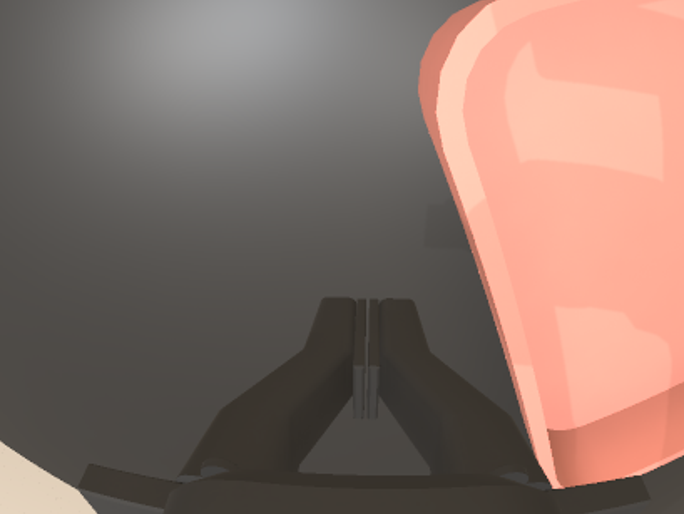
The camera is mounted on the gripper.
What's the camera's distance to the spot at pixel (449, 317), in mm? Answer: 200 mm
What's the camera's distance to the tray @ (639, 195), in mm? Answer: 160 mm
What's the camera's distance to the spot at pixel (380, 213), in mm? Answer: 177 mm
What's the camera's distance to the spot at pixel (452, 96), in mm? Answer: 107 mm
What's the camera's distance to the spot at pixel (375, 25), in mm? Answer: 142 mm
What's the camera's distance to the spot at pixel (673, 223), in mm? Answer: 165 mm
